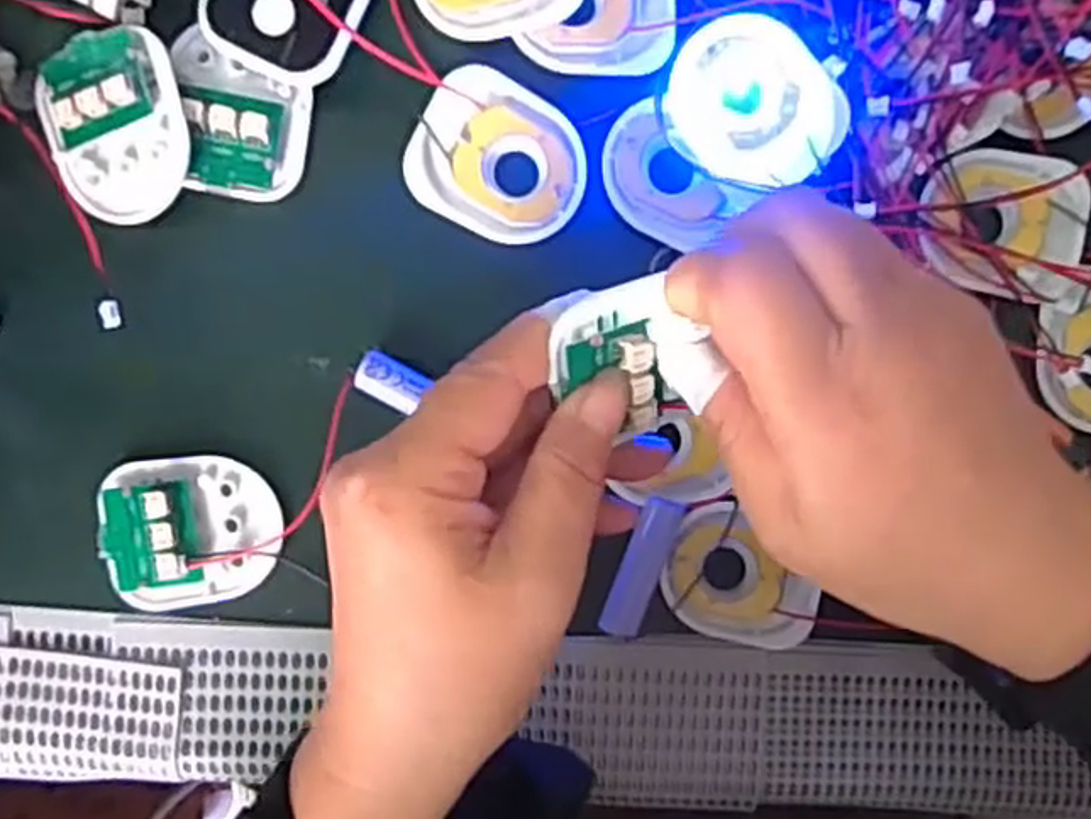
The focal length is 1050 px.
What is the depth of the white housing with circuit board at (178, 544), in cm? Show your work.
Endpoints: (96, 534), (283, 534)
Real span ≈ 6.3 cm
Span in pixels = 283 − 96 = 187 px
Depth = focal length × real span ÷ span in pixels = 1050 × 6.3 ÷ 187 = 35.4 cm
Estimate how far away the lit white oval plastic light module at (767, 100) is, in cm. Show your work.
Endpoints: (661, 100), (848, 100)
Real span ≈ 6.2 cm
Span in pixels = 848 − 661 = 187 px
Depth = focal length × real span ÷ span in pixels = 1050 × 6.2 ÷ 187 = 34.8 cm
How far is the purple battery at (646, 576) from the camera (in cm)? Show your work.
Endpoints: (668, 500), (615, 637)
Real span ≈ 5.0 cm
Span in pixels = √((668 − 615)² + (637 − 500)²) = 147 px
Depth = focal length × real span ÷ span in pixels = 1050 × 5.0 ÷ 147 = 35.7 cm
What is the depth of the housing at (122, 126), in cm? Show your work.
Endpoints: (116, 24), (116, 226)
Real span ≈ 6.6 cm
Span in pixels = 226 − 24 = 202 px
Depth = focal length × real span ÷ span in pixels = 1050 × 6.6 ÷ 202 = 34.3 cm
